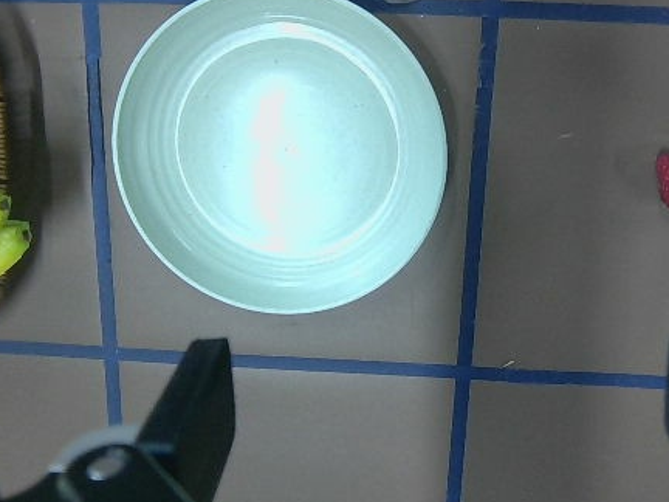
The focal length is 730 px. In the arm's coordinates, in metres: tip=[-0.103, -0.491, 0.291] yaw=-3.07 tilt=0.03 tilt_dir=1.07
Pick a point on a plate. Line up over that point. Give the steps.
Plate: pixel (279, 135)
Spot straight below the gripper: (434, 135)
Offset right in the image ≈ -0.093 m
Offset up in the image ≈ -0.001 m
Image right, in the arm's axes = (cos(yaw), sin(yaw)) = (cos(-3.07), sin(-3.07)) = (-0.997, -0.072)
Image up, in the arm's axes = (-sin(yaw), cos(yaw)) = (0.072, -0.997)
Move = offset right × image right + offset up × image up = -0.093 × (-0.997, -0.072) + (-0.001) × (0.072, -0.997) = (0.093, 0.008) m
Goal = tip + move = (-0.103, -0.491) + (0.093, 0.008) = (-0.010, -0.483) m
Distance to move = √(0.093² + 0.008²) = 0.093 m
Lined up before the move (within 0.02 m)? 0.093 ≥ 0.02, so no
